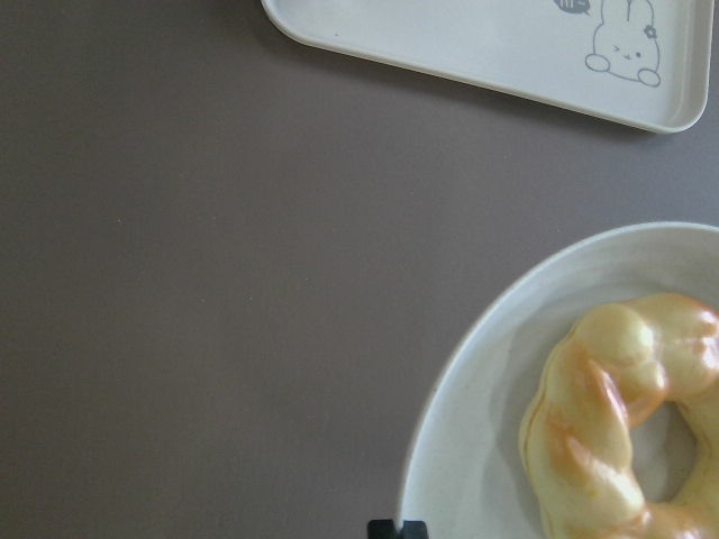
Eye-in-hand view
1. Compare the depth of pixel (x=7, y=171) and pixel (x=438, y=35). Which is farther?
pixel (x=438, y=35)
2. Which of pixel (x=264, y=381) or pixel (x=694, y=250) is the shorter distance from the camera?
pixel (x=694, y=250)
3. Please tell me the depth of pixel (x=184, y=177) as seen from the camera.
0.289 meters
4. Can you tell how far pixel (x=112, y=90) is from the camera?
0.283 meters
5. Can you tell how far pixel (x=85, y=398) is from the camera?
0.270 meters
